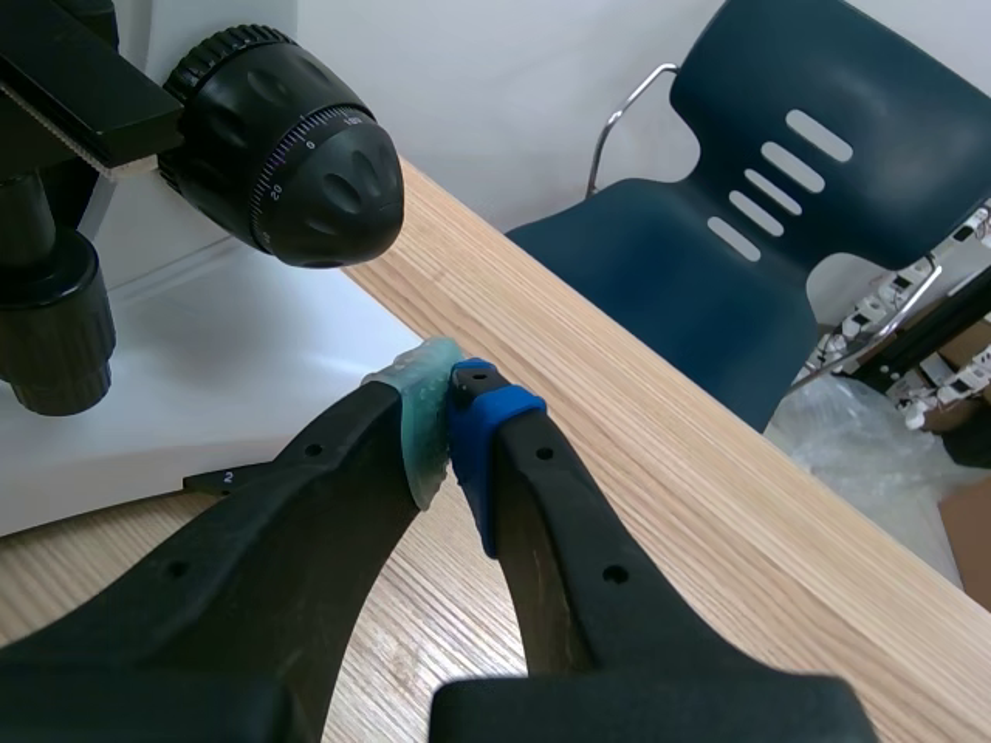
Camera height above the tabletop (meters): 0.24
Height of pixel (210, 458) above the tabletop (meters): 0.04
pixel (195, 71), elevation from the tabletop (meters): 0.15
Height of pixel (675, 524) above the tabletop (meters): 0.00
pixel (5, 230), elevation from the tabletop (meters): 0.14
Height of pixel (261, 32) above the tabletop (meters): 0.15
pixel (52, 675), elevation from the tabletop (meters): 0.18
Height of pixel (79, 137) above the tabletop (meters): 0.17
